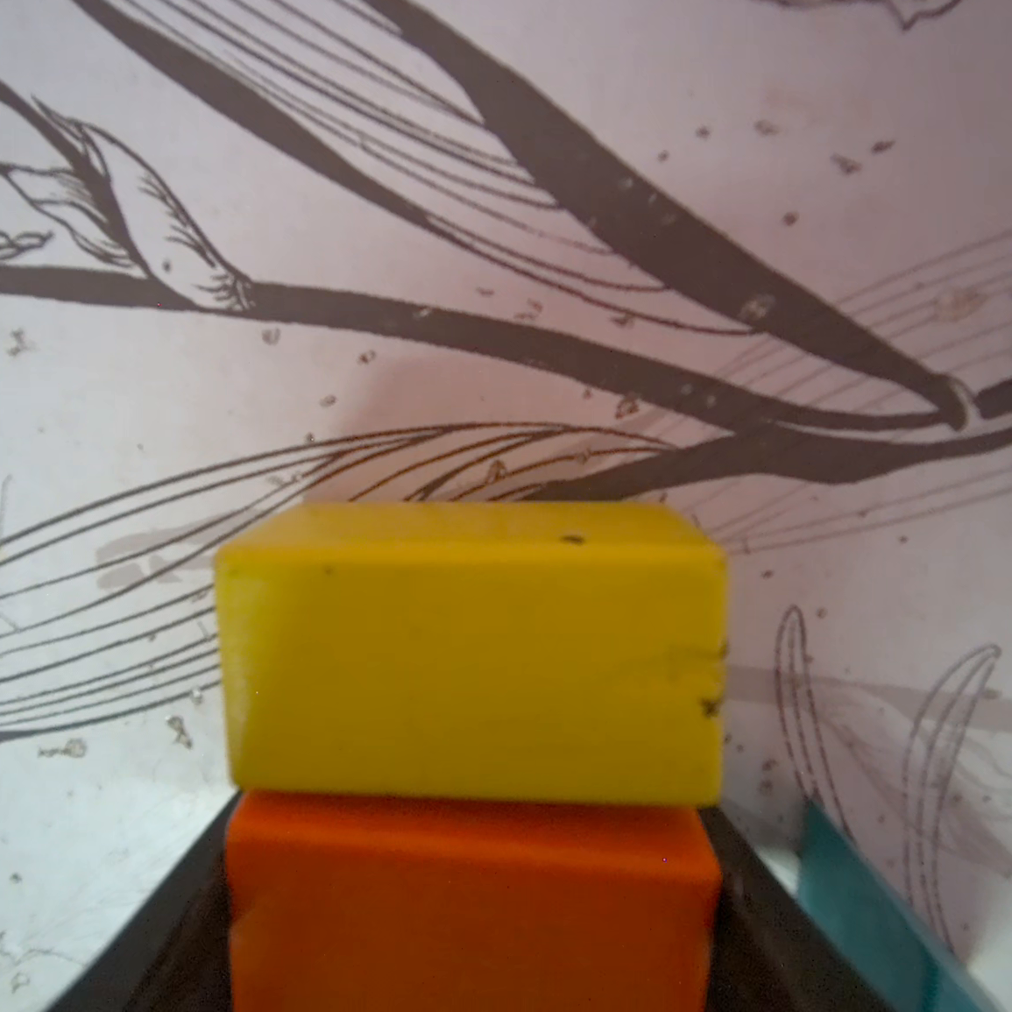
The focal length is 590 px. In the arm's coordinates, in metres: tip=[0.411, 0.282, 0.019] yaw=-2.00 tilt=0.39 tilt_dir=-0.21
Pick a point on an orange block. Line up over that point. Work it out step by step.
Orange block: at (471, 899)
Where the gripper would land: (467, 813)
Offset right in the picture ≈ 0.002 m
Offset up in the picture ≈ 0.007 m (measured parallel to the ground, though from here the point appears below the landing spot)
Picture right, in the arm's axes = (cos(yaw), sin(yaw)) = (cos(-2.00), sin(-2.00)) = (-0.416, -0.909)
Picture up, in the arm's axes = (-sin(yaw), cos(yaw)) = (0.909, -0.416)
Move = offset right × picture right + offset up × picture up = 0.002 × (-0.416, -0.909) + 0.007 × (0.909, -0.416) = (0.006, -0.005) m
New position = tip + move = (0.411, 0.282) + (0.006, -0.005) = (0.417, 0.277) m
Distance to move = √(0.006² + (-0.005)²) = 0.008 m
Lined up already (within 0.02 m)? 0.008 < 0.02, so yes
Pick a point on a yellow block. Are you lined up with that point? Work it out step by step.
Yellow block: at (471, 654)
Where the gripper would land: (467, 813)
Offset right in the picture ≈ 0.002 m
Offset up in the picture ≈ 0.034 m
Picture right, in the arm's axes = (cos(yaw), sin(yaw)) = (cos(-2.00), sin(-2.00)) = (-0.416, -0.909)
Picture up, in the arm's axes = (-sin(yaw), cos(yaw)) = (0.909, -0.416)
Move = offset right × picture right + offset up × picture up = 0.002 × (-0.416, -0.909) + 0.034 × (0.909, -0.416) = (0.030, -0.016) m
New position = tip + move = (0.411, 0.282) + (0.030, -0.016) = (0.441, 0.266) m
Distance to move = √(0.030² + (-0.016)²) = 0.034 m
Lined up (within 0.02 m)? 0.034 ≥ 0.02, so no
